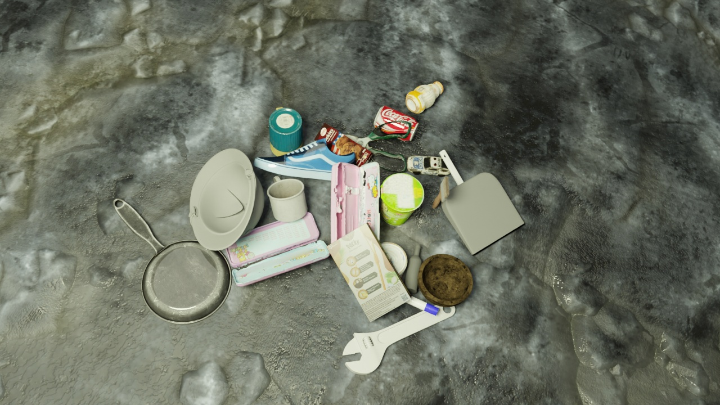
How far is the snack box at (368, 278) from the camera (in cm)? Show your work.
Edge pixels: (346, 234), (391, 311)
Real span ≈ 19.0 cm
Span in pixels = √((391 − 346)² + (311 − 234)²) = 89 px
Focal length ≈ 520 px
Distance from the camera = focal length × real span / span in pixels = 520 × 19.0 / 89 = 111.0 cm
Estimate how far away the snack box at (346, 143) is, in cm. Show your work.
Edge pixels: (319, 131), (368, 161)
Real span ≈ 14.4 cm
Span in pixels = √((368 − 319)² + (161 − 131)²) = 57 px
Distance from the camera = focal length × real span / span in pixels = 520 × 14.4 / 57 = 131.4 cm
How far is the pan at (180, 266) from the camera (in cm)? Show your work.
Edge pixels: (114, 208), (230, 271)
Real span ≈ 29.0 cm
Span in pixels = √((230 − 114)² + (271 − 208)²) = 132 px
Distance from the camera = focal length × real span / span in pixels = 520 × 29.0 / 132 = 114.2 cm
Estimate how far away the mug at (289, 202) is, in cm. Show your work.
Edge pixels: (287, 178), (287, 222)
Real span ≈ 10.1 cm
Span in pixels = 222 − 178 = 44 px
Distance from the camera = focal length × real span / span in pixels = 520 × 10.1 / 44 = 119.4 cm
